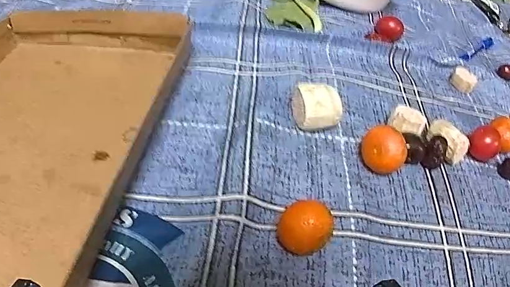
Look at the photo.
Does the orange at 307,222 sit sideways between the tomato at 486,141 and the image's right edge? no
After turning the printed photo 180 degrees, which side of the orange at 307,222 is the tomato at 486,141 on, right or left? left
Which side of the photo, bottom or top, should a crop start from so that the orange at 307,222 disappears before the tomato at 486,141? bottom
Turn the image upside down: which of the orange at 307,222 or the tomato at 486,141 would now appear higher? the orange
